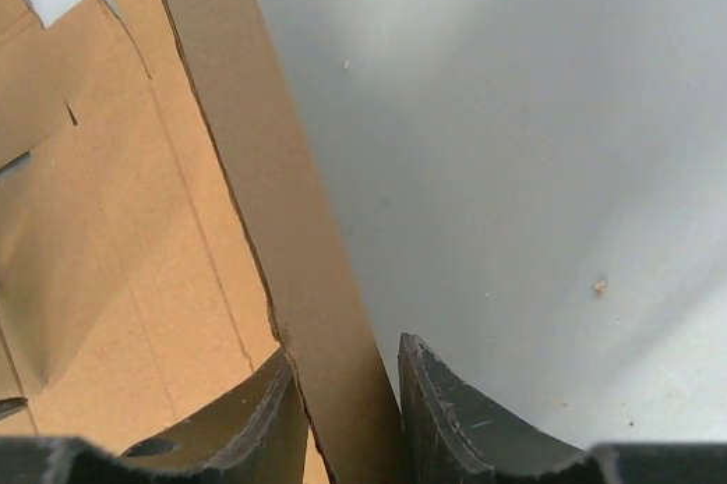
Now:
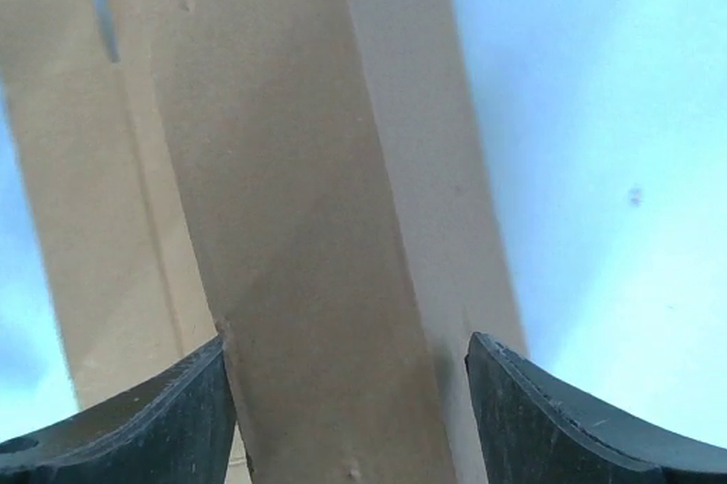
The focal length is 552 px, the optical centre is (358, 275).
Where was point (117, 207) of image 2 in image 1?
[84, 227]
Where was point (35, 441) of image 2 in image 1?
on the gripper
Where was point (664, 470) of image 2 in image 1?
on the gripper
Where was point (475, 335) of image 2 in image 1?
on the gripper
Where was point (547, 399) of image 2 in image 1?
on the gripper
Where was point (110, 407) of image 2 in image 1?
on the gripper
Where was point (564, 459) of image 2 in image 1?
on the gripper
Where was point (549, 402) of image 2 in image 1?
on the gripper
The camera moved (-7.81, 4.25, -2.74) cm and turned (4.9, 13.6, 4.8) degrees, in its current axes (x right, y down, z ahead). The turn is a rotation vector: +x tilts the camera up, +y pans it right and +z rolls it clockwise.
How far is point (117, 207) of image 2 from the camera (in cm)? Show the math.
In image 1: (84, 227)
Lens distortion: small
Without the rotation = (84, 227) rotated by (-4.9, -13.6, -4.8) degrees = (-106, 303)
Shift in x = -106 − 117 = -223 px
Pixels from centre = -106 − 358 = -464 px
Depth = (focal length × move right − pixels from centre × move ahead) ÷ shift = (552 × (-7.81) − (-464) × (-2.74)) ÷ (-223) = (-4311.12 − 1271.36) ÷ (-223) = -5582.48 ÷ (-223) = 25.0 cm
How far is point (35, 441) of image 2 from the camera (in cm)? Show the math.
In image 1: it moves with the camera, so can't triangulate
Depth by eye ≈ 7.8 cm
